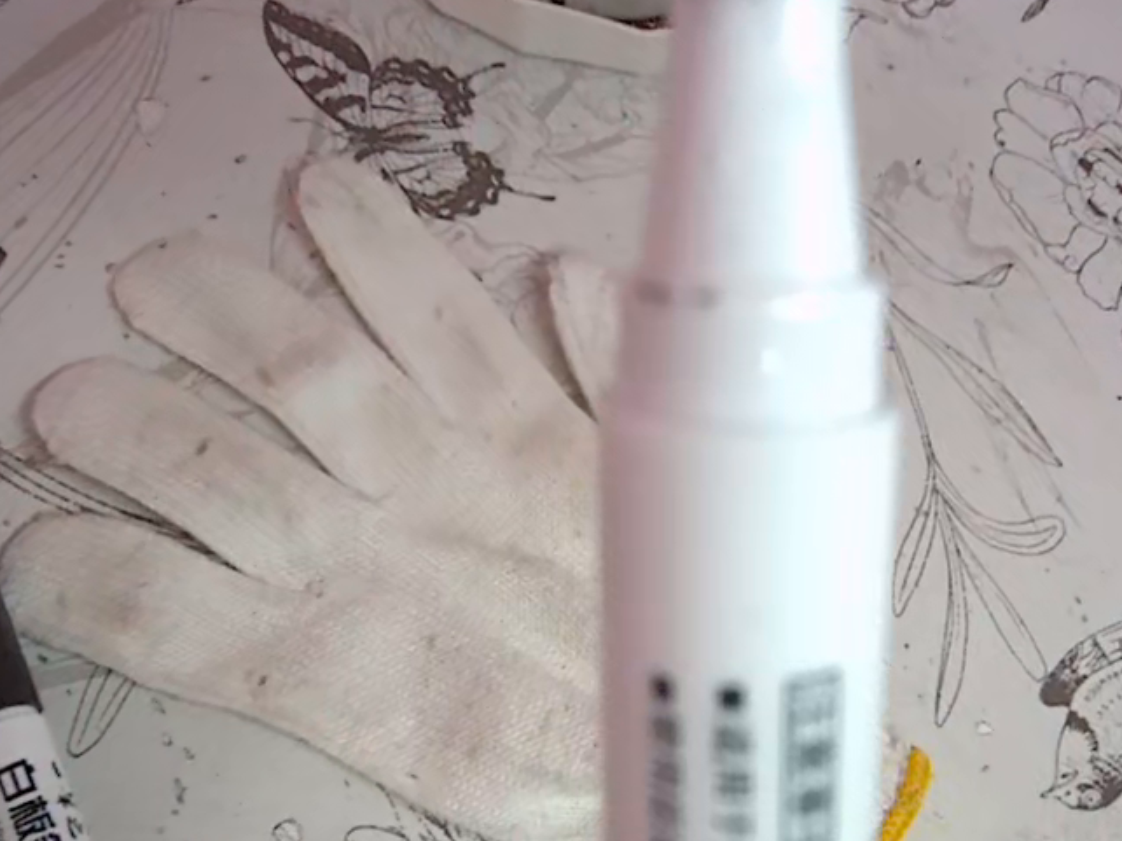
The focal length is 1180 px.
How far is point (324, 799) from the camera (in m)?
0.241
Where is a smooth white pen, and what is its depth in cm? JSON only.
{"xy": [743, 486], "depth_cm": 4.8}
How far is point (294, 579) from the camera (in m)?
0.255
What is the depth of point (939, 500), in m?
0.334
